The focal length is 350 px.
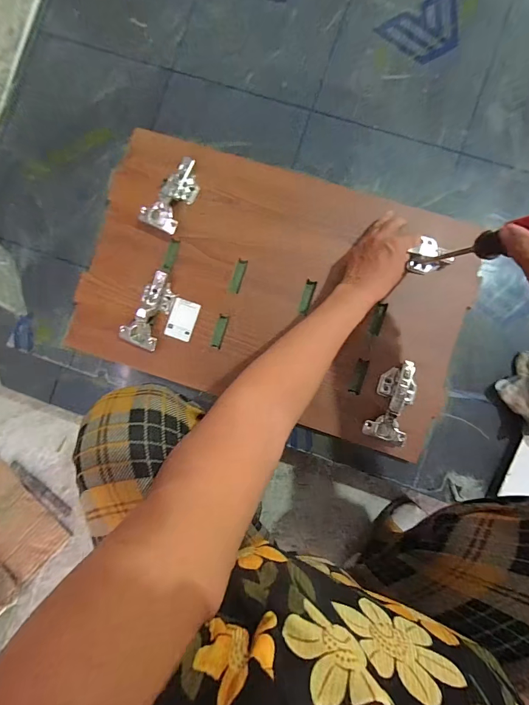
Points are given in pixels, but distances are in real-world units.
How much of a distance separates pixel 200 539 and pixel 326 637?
0.094 metres

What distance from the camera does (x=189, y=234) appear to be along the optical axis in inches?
20.97

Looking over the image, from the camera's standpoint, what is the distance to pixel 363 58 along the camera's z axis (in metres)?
0.531

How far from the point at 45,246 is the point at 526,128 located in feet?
2.507

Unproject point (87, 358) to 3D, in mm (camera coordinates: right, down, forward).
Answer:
(-280, 10, 545)

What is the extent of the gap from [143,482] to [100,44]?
2.188 ft

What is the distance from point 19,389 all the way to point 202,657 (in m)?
0.566

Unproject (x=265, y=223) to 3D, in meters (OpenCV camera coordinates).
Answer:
(0.001, -0.190, 0.511)

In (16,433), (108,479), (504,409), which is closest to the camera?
(108,479)

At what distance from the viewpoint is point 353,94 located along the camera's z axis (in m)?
0.537

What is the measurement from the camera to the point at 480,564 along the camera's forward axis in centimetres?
29.8

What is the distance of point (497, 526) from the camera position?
30.7 centimetres

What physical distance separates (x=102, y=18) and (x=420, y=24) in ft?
1.611

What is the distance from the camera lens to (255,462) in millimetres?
290

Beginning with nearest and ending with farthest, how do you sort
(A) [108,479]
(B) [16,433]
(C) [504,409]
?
(A) [108,479]
(C) [504,409]
(B) [16,433]

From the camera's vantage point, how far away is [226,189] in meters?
0.516

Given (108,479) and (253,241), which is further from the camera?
(253,241)

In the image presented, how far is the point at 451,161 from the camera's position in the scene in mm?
524

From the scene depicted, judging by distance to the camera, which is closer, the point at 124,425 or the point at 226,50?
the point at 124,425

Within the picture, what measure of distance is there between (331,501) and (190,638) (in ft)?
1.632

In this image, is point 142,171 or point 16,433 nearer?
point 142,171

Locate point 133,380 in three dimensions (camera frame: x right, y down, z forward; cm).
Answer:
(-20.3, 4.4, 53.6)

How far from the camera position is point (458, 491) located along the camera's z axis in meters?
0.510
